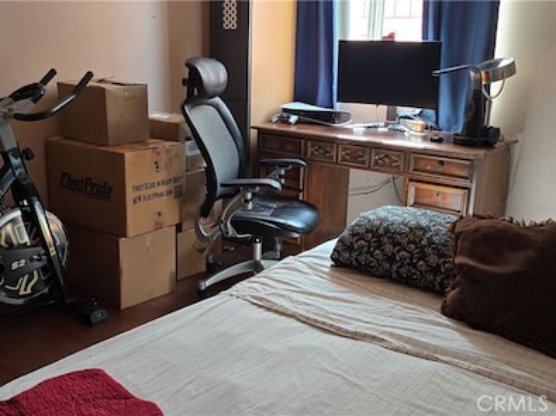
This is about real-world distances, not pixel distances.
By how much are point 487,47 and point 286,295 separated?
7.09 ft

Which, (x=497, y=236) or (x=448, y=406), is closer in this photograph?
(x=448, y=406)

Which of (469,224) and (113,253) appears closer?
(469,224)

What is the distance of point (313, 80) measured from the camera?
158 inches

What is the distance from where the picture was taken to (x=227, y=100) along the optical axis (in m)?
3.83

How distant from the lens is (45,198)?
326 centimetres

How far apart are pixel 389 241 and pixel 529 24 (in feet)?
6.17

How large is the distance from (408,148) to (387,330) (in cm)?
166

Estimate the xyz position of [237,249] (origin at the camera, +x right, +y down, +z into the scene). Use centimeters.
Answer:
(-26, 26, 387)

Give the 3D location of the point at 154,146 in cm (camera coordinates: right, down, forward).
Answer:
(-61, -30, 304)

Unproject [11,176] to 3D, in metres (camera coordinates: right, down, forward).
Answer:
(-1.14, -0.14, 2.63)

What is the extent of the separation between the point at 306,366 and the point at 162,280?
186cm

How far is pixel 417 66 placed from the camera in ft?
11.3

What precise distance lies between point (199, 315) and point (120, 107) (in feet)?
5.23

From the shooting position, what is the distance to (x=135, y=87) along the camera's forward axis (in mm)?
3049

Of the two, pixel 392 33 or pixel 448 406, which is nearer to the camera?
pixel 448 406

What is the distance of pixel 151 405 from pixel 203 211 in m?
1.85

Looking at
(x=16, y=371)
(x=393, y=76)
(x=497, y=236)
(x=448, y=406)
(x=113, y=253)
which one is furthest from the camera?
(x=393, y=76)

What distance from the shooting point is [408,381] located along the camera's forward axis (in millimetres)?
1431

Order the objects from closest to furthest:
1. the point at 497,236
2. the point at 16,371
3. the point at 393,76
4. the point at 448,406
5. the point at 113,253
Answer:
the point at 448,406, the point at 497,236, the point at 16,371, the point at 113,253, the point at 393,76

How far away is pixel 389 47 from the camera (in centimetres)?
350

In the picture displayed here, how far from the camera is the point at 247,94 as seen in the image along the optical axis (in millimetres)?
3742

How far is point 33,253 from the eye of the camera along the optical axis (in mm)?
2691
